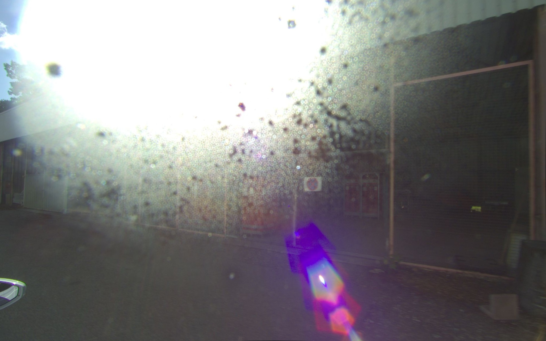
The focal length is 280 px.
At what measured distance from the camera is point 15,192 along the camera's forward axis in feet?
55.8

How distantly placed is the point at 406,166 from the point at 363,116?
617 cm

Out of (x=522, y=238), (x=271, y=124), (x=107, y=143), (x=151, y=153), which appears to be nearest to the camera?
(x=522, y=238)

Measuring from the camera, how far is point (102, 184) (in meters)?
17.6

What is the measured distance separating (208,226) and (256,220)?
5.02ft

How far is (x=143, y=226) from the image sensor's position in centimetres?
897

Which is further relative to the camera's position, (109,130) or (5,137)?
(109,130)

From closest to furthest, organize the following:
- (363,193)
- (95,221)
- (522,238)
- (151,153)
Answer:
(522,238) → (95,221) → (363,193) → (151,153)

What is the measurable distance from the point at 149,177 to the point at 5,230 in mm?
4481

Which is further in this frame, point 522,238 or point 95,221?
point 95,221

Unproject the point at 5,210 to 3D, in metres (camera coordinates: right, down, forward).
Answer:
(-13.37, 1.69, 13.92)

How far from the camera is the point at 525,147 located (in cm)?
1474

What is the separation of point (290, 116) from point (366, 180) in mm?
5348

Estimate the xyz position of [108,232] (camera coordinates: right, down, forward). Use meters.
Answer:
(-4.85, 1.62, 8.20)

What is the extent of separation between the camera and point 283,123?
52.8ft

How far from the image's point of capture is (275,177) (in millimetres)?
7917

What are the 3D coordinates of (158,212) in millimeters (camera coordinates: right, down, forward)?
(-4390, 1340, 10680)

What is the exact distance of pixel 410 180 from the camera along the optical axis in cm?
1766

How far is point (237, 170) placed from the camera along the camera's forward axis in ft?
25.6

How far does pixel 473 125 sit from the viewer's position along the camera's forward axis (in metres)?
14.2

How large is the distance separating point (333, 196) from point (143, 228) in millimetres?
8489

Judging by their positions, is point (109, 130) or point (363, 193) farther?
point (109, 130)

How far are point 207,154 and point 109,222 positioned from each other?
409 cm
